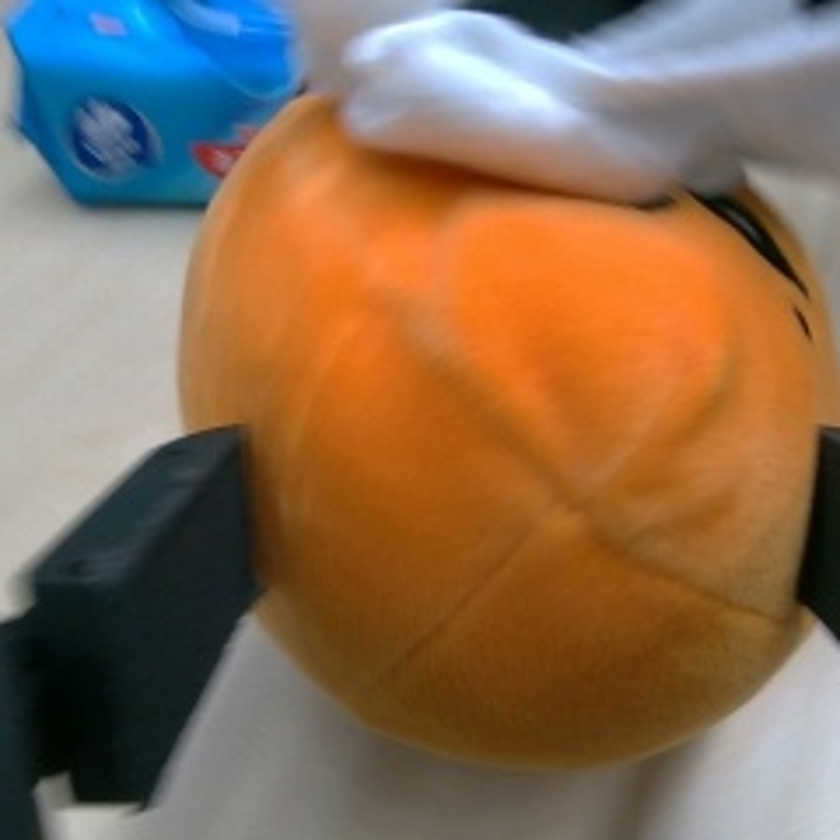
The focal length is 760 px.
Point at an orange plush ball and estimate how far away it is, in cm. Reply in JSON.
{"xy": [523, 376], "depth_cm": 7.6}
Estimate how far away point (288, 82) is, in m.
0.254
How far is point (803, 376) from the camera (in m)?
0.091
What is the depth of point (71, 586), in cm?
6.0
